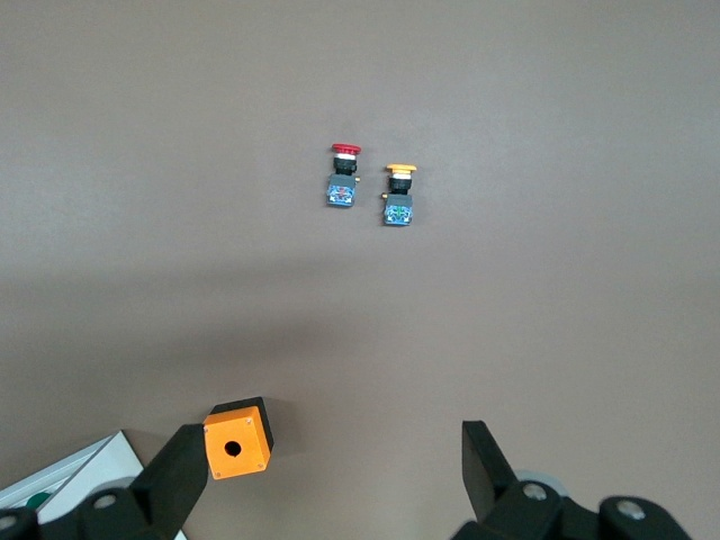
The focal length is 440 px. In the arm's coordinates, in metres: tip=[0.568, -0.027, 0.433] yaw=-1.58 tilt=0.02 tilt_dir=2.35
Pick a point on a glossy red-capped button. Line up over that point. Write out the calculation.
Glossy red-capped button: at (343, 149)
Going straight down, the gripper lands at: (355, 274)
Gap right in the image ≈ -0.013 m
Gap up in the image ≈ 0.164 m
Image right, in the arm's axes = (cos(yaw), sin(yaw)) = (cos(-1.58), sin(-1.58)) = (-0.009, -1.000)
Image up, in the arm's axes = (-sin(yaw), cos(yaw)) = (1.000, -0.009)
Move = gap right × image right + gap up × image up = -0.013 × (-0.009, -1.000) + 0.164 × (1.000, -0.009) = (0.164, 0.012) m
Target = tip + move = (0.568, -0.027) + (0.164, 0.012) = (0.732, -0.015) m
Distance to move = √(0.164² + 0.012²) = 0.164 m
Lined up before the move (within 0.02 m)? 0.164 ≥ 0.02, so no
